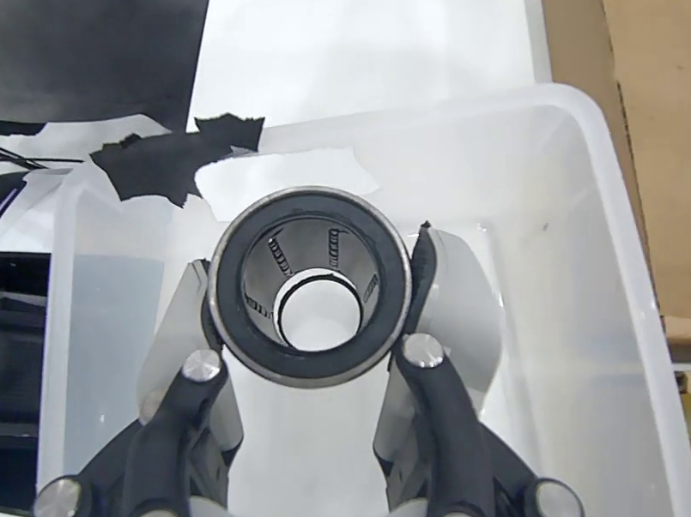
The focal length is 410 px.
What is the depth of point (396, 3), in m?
0.271
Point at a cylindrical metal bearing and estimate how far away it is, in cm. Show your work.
Position in the image: (306, 207)
Endpoints: (208, 287), (409, 287)
Size in pixels = 409 − 208 = 201 px
Real size ≈ 5.0 cm
Distance = focal length × real size / size in pixels = 410 × 5.0 / 201 = 10.2 cm
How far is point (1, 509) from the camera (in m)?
0.451
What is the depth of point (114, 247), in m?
0.180
